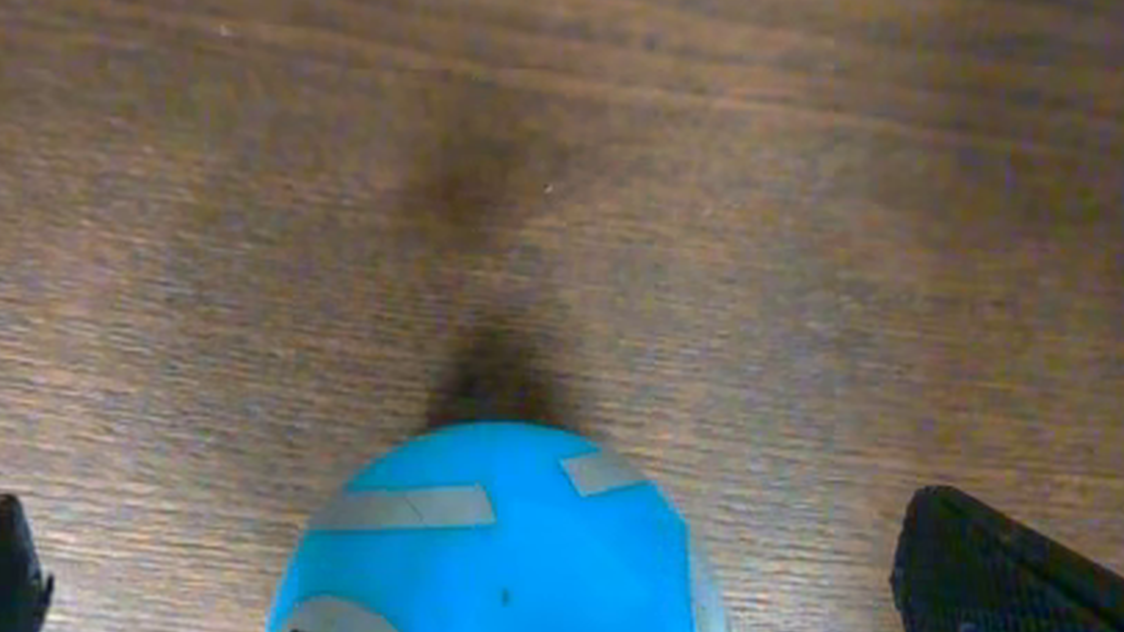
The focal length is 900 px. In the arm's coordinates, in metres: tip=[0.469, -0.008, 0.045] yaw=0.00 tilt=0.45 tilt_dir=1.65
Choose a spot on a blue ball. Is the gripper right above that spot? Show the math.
Blue ball: at (504, 580)
Going straight down, the gripper lands at: (471, 521)
Error right in the image ~ 0.004 m
Error up in the image ~ -0.005 m
Image right, in the arm's axes = (cos(yaw), sin(yaw)) = (cos(0.00), sin(0.00)) = (1.000, 0.000)
Image up, in the arm's axes = (-sin(yaw), cos(yaw)) = (0.000, 1.000)
Move = error right * image right + error up * image up = 0.004 * (1.000, 0.000) + (-0.005) * (0.000, 1.000) = (0.004, -0.005) m
Goal = tip + move = (0.469, -0.008) + (0.004, -0.005) = (0.473, -0.013) m
Length of the move = sqrt(0.004**2 + (-0.005)**2) = 0.006 m
Lined up (within 0.02 m)? 0.006 < 0.02, so yes
